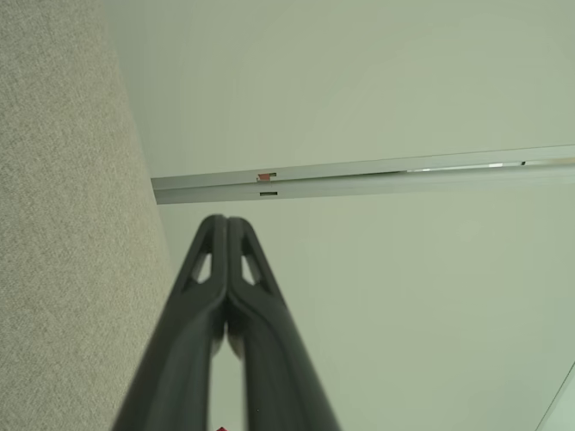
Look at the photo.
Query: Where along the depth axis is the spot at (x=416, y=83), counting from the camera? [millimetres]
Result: 718 mm.
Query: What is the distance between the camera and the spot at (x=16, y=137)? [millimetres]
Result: 193 mm.
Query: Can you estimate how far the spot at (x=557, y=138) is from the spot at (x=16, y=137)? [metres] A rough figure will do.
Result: 0.85 m.
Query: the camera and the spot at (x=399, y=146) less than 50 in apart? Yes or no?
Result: Yes.
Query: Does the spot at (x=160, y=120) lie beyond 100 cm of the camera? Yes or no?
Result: No.
